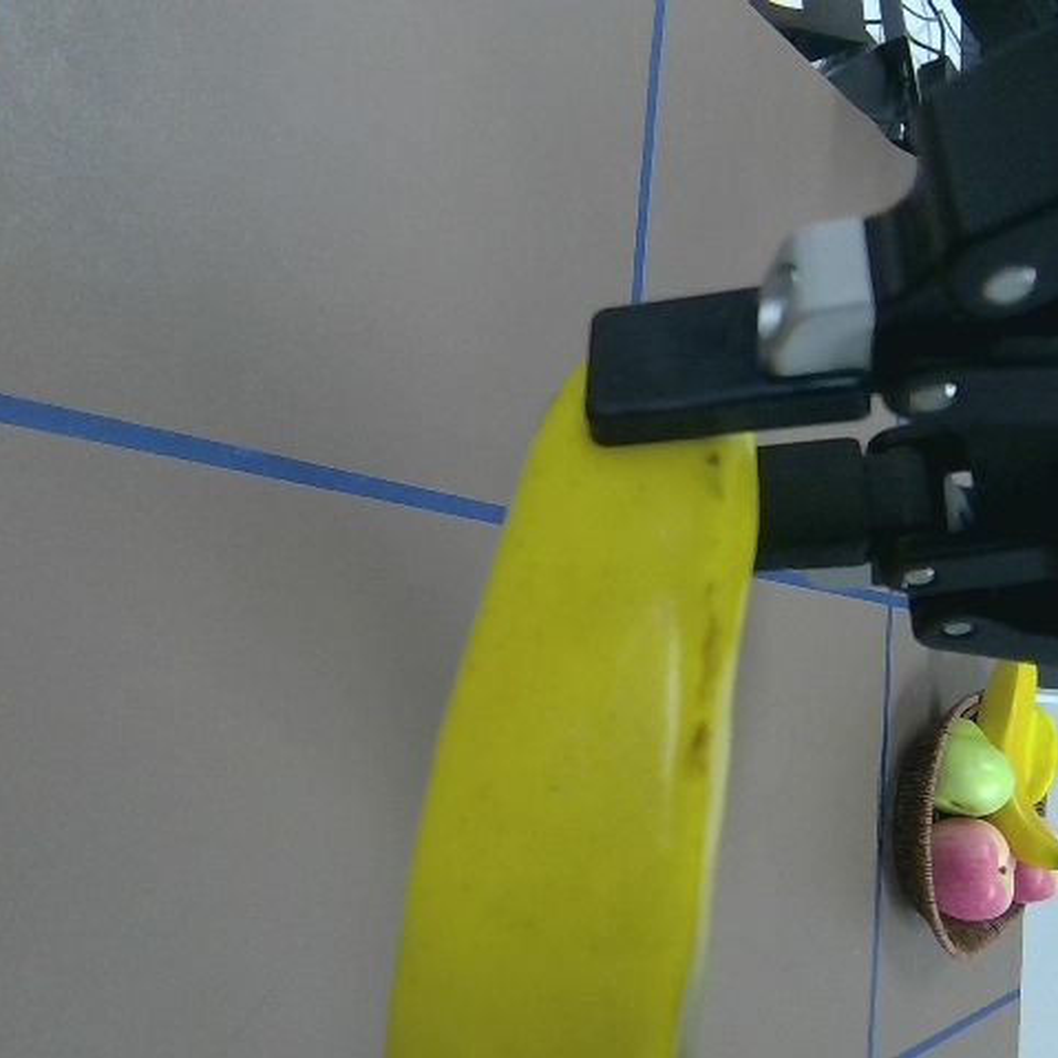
To grasp the green pear, what opening width is needed? Use a full sentence. Answer: Width-wise, the green pear comes in at 2.4 inches.
Tell me how far into the scene the green pear sits, measured from the camera. Use a full sentence. Answer: Measured from the camera, the green pear is 34.2 inches away.
